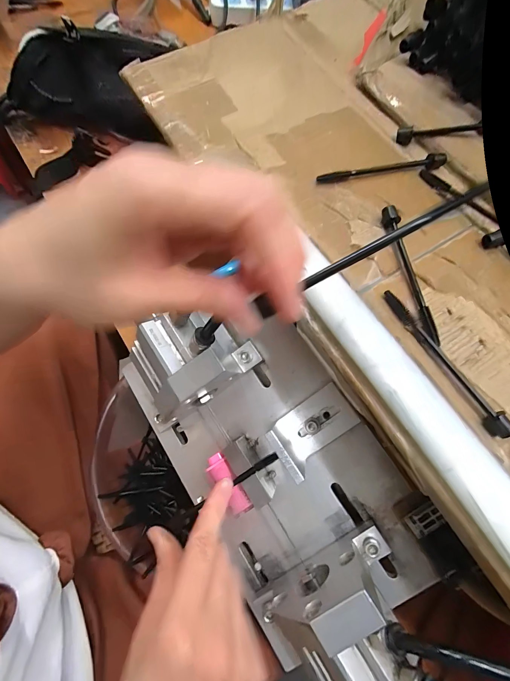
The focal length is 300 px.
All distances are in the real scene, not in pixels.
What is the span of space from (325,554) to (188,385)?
0.17 meters

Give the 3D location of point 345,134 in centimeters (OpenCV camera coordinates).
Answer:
(7.2, -16.5, 24.2)

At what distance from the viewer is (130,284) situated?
11.2 cm

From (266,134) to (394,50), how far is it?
13.8cm

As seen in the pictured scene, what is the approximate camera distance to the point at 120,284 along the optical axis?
111mm

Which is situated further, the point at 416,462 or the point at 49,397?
the point at 49,397

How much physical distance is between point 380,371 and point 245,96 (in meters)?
0.24

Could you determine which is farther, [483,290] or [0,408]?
[0,408]

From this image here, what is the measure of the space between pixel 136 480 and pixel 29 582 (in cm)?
17.3

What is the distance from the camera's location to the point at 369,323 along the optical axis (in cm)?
17.2

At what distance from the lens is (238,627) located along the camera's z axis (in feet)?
0.54

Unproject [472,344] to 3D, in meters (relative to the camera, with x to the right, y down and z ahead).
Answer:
(0.133, 0.003, 0.185)

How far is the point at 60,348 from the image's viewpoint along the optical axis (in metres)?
0.38

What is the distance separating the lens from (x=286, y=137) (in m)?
0.24

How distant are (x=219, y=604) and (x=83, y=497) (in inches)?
12.52

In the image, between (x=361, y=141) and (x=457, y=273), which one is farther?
(x=361, y=141)

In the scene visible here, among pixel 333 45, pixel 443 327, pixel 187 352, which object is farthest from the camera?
pixel 333 45

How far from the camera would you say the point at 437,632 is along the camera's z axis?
0.813 feet

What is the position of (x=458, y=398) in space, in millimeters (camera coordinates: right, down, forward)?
(115, 33, 171)

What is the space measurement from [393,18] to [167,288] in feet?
1.04

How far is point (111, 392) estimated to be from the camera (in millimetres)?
450

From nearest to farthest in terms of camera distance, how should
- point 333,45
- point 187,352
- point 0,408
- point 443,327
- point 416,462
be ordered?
1. point 416,462
2. point 443,327
3. point 187,352
4. point 333,45
5. point 0,408

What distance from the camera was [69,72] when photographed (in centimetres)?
35.9
